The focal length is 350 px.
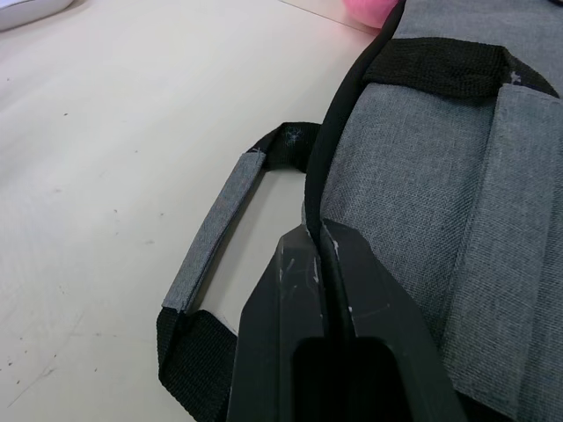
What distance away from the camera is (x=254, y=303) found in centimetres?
6.5

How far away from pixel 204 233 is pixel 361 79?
99 millimetres

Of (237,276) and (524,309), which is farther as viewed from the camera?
(237,276)

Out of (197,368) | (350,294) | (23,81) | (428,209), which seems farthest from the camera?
(23,81)

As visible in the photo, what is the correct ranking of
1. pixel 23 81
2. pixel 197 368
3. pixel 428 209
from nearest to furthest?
pixel 428 209 < pixel 197 368 < pixel 23 81

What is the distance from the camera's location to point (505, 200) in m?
0.09

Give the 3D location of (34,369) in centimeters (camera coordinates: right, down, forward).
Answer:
(-10.5, 6.8, 14.6)

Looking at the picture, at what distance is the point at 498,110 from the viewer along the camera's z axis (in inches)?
4.37

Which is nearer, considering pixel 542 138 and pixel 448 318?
pixel 448 318

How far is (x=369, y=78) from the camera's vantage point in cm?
13.1

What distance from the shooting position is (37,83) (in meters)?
0.27

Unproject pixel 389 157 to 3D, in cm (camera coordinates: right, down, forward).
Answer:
(3.4, -1.6, 11.0)

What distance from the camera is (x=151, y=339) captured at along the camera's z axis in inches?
5.79

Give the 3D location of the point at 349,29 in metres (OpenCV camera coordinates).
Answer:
(0.052, -0.140, 0.270)

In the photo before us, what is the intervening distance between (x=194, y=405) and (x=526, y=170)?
5.21 inches

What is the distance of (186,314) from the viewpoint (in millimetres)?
147

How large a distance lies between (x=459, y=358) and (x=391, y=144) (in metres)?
0.07

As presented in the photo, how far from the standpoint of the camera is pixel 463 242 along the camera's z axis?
0.297 ft

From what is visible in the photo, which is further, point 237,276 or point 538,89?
point 237,276

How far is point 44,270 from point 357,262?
172 millimetres

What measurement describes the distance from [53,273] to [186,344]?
0.286 feet

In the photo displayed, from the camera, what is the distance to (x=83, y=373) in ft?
0.47

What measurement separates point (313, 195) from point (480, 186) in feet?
0.15
